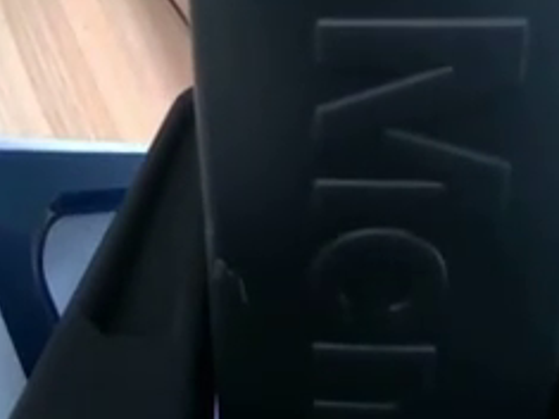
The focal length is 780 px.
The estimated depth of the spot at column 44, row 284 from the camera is 4.6 inches.
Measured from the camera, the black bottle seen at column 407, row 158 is 2.4 inches away.
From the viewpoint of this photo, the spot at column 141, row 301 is 3.4 inches away.
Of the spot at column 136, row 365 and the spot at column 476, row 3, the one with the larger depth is the spot at column 136, row 365.
